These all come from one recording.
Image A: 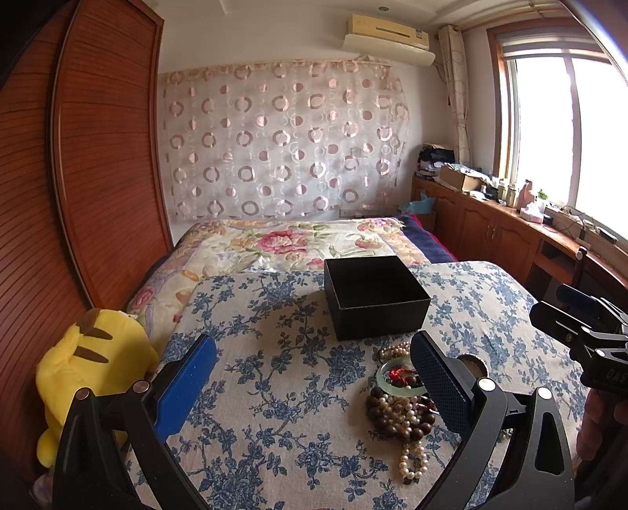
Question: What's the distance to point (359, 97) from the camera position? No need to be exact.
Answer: Point (359, 97) sits about 69 in away.

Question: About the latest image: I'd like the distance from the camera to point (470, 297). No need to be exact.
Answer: Roughly 15 in from the viewpoint.

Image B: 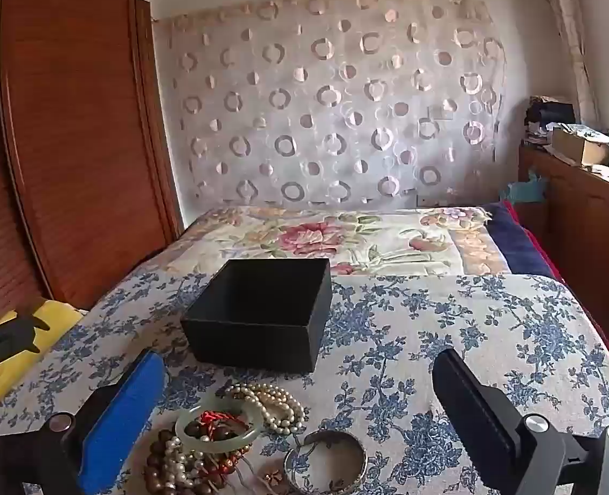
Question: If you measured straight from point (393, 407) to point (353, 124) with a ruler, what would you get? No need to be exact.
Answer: Somewhere around 80 in.

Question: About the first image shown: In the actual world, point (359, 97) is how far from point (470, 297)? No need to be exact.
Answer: I get 83 in.

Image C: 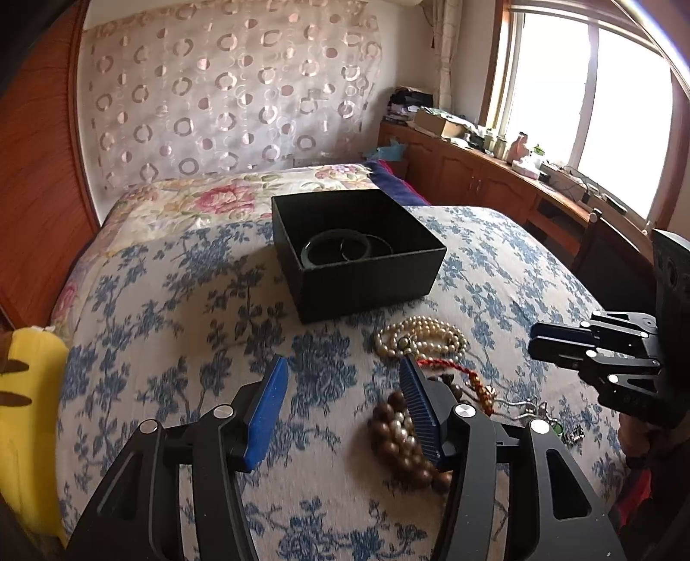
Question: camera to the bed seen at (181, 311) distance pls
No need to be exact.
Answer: 8 in.

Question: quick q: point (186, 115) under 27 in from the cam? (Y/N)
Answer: N

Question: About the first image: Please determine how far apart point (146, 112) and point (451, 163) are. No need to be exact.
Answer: They're about 95 in apart.

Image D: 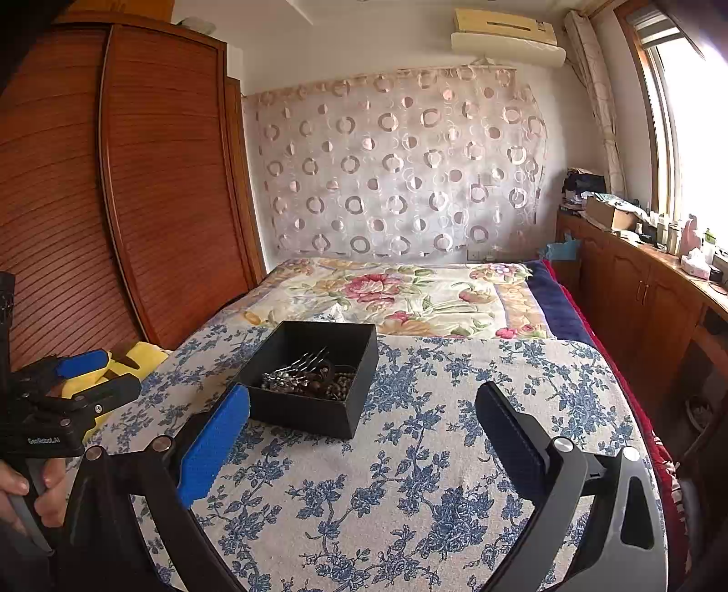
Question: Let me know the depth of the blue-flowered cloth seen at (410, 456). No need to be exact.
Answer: Its depth is about 9 in.

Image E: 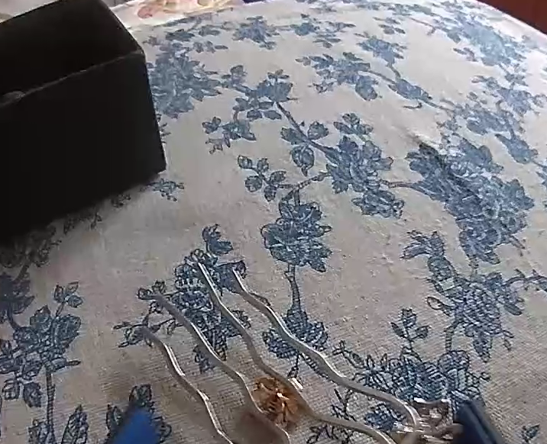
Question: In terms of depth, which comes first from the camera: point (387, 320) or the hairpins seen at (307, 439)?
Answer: Closer: the hairpins seen at (307, 439)

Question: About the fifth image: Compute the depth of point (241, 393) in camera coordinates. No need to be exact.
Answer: It's about 5 in away.

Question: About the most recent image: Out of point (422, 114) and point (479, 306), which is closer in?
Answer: Point (479, 306).

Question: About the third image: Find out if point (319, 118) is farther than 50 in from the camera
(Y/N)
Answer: Y

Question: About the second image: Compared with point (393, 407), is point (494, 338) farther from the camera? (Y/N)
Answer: Y

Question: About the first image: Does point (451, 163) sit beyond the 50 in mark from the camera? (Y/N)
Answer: Y

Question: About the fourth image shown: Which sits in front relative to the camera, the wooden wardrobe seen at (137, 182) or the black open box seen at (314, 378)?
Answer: The black open box, I think.

